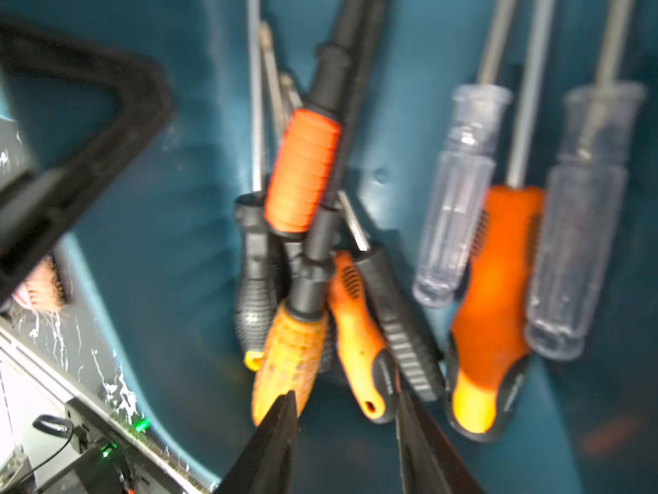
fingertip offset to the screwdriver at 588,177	6.7 cm right, 7.0 cm up and 1.7 cm forward
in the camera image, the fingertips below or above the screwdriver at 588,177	below
